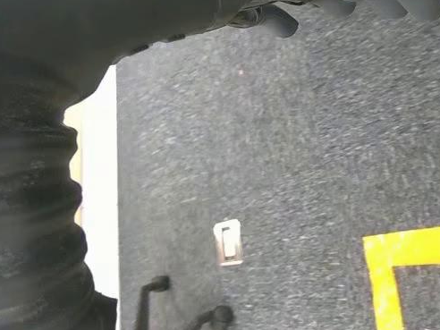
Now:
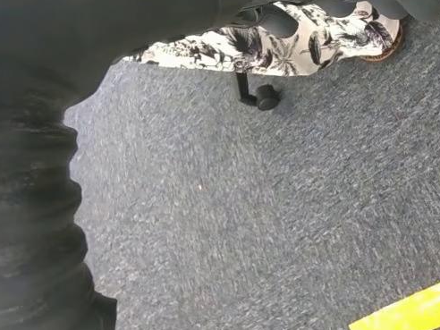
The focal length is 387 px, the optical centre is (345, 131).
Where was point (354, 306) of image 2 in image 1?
[371, 222]
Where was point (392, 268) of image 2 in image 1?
[417, 198]
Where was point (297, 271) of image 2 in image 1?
[323, 176]
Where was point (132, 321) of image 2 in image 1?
[166, 179]
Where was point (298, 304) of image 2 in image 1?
[318, 206]
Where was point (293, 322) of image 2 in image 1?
[311, 220]
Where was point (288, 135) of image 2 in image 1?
[338, 39]
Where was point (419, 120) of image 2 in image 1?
out of view
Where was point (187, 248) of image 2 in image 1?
[221, 127]
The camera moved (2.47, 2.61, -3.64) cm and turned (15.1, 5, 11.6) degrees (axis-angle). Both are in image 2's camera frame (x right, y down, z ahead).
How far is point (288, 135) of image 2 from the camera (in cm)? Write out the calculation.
Match in image 1: (338, 39)
Lens distortion: small
Corrected for the turn = (338, 39) rotated by (-15.1, -5, -11.6) degrees = (297, 148)
Parallax in y = 148 - 135 = 13 px
Pixels from centre = 148 - 131 = 17 px
Depth = (focal length * move down - pixels from centre * move ahead) / parallax = (387 * 2.61 - 17 * (-3.64)) / 13 = (1010.07 - (-61.88)) / 13 = 1071.95 / 13 = 82.5 cm
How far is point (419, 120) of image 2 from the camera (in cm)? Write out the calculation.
Match in image 1: out of view, so can't triangulate
Estimated depth ≈ 62.9 cm
